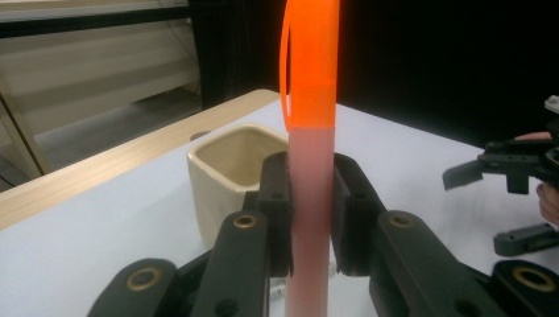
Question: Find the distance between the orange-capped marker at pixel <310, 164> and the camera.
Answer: ~3.5 inches

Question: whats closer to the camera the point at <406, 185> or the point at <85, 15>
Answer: The point at <406, 185>

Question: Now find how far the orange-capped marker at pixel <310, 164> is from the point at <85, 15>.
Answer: ~47.4 inches

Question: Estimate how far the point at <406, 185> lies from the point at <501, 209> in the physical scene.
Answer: ~4.5 inches

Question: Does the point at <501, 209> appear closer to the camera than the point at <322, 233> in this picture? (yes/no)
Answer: No

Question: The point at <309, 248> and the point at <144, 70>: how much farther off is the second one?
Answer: ~57.3 inches

